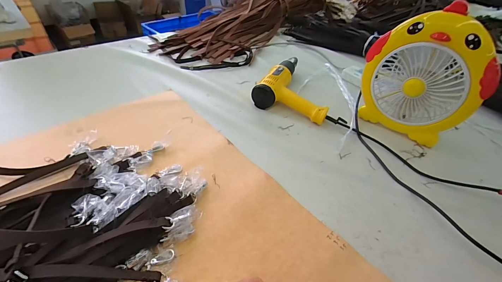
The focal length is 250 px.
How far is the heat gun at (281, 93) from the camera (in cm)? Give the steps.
Edges: (280, 62), (319, 125)
True size ≈ 21.5 cm
Size in pixels = √((319 - 280)² + (125 - 62)²) = 74 px
Depth = focal length · true size / size in pixels = 250 · 21.5 / 74 = 72.6 cm
